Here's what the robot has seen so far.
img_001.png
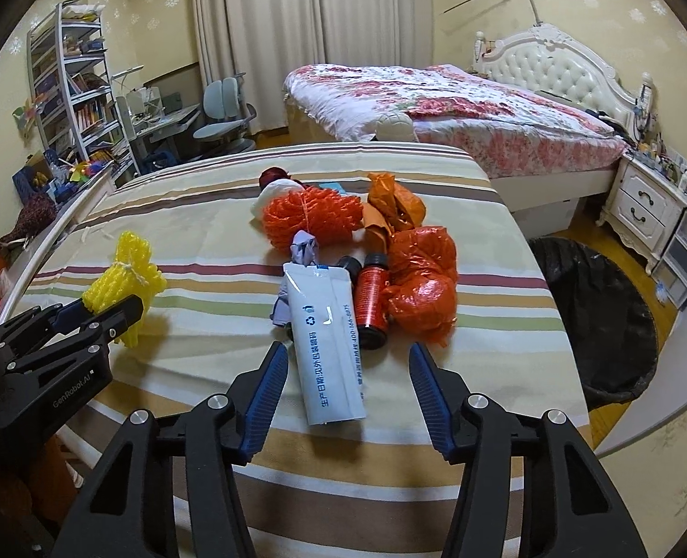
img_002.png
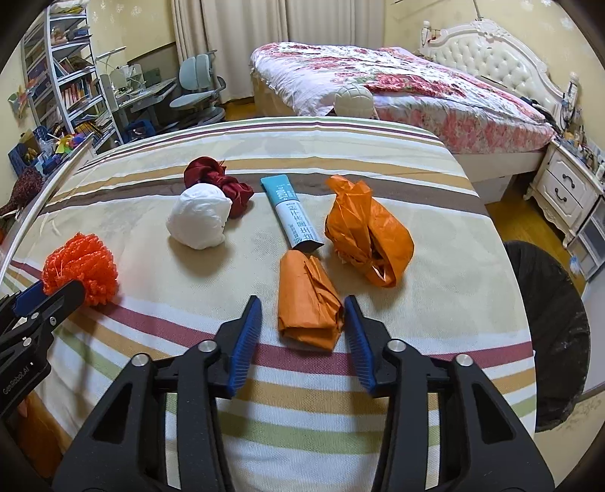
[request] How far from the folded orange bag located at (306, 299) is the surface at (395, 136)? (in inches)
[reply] approximately 10.3 in
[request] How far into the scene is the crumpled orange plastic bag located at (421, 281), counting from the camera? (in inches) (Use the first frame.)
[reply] approximately 6.3 in
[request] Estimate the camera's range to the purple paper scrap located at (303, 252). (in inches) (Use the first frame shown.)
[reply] approximately 7.6 in
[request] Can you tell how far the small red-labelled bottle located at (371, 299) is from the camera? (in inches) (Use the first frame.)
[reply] approximately 6.6 in
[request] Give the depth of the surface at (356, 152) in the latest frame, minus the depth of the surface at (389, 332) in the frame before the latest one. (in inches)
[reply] 2.4 in
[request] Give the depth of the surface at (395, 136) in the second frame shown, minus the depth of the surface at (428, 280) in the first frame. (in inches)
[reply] 4.3 in
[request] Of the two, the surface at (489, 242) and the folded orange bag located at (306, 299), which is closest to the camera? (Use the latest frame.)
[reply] the folded orange bag located at (306, 299)
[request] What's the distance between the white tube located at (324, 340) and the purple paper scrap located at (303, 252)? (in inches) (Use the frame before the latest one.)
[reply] approximately 3.1 in
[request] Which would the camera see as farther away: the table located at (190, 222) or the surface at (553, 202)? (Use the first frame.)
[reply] the surface at (553, 202)
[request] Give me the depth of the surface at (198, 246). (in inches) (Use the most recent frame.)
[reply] approximately 5.7 in
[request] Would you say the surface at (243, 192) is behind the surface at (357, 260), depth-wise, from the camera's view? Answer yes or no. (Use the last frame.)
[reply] yes
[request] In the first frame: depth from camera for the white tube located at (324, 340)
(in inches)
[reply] approximately 5.3 in
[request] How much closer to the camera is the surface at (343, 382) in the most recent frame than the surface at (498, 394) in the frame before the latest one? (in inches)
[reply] 1.5 in
